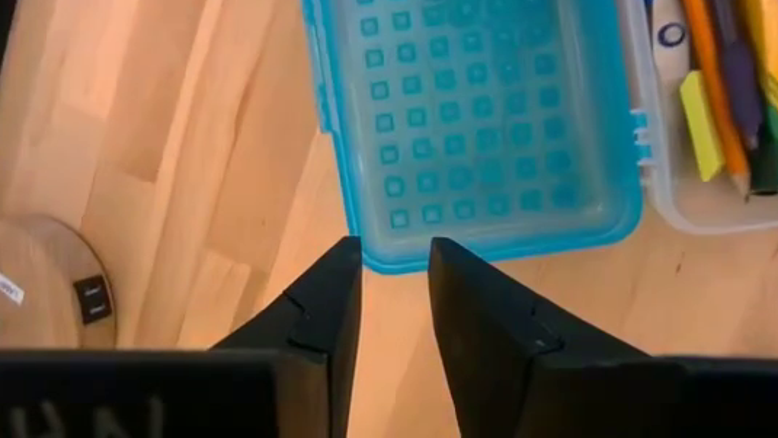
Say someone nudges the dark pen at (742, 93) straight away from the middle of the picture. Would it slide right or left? right
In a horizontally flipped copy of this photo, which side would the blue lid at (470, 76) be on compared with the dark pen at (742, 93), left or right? right
